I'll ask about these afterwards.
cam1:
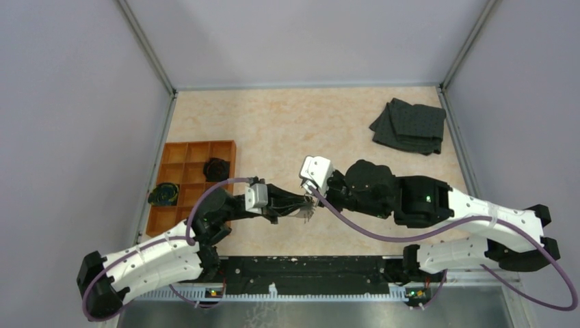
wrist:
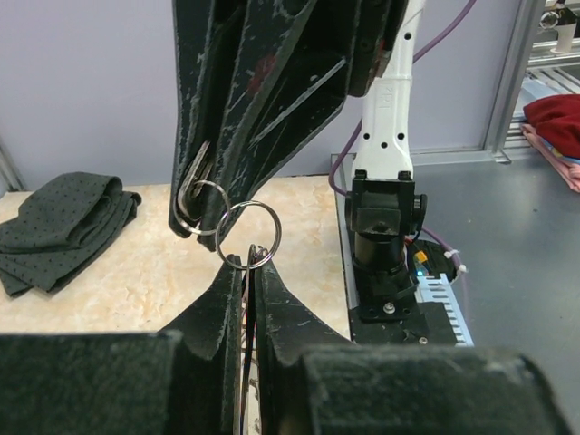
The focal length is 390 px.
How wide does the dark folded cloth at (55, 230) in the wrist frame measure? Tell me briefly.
Somewhere near 24.9 centimetres.
